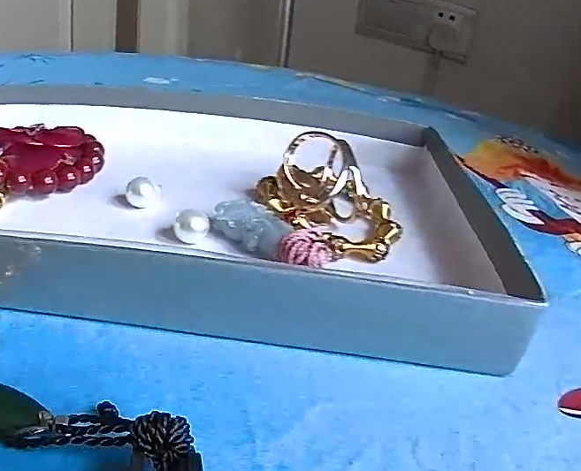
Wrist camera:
> closer one? the spot at x=324, y=249 / the grey tray at x=163, y=300
the grey tray at x=163, y=300
> Tell me the distance from the camera to the spot at x=44, y=327.
approx. 16.2 centimetres
> Give the depth of the spot at x=81, y=208 relative to the camera.
approx. 22.9 centimetres
> Farther one, the spot at x=453, y=377 or the spot at x=201, y=3?
the spot at x=201, y=3
> How far from the grey tray at x=163, y=300 is the spot at x=324, y=249?
approx. 6.4 centimetres
> Looking at this photo, what's the depth of the spot at x=508, y=315?
approx. 16.6 centimetres
> distance camera the spot at x=206, y=277
approx. 15.8 centimetres
> Please determine how far apart the spot at x=508, y=315 and the spot at x=201, y=3 are.
approx. 81.7 centimetres
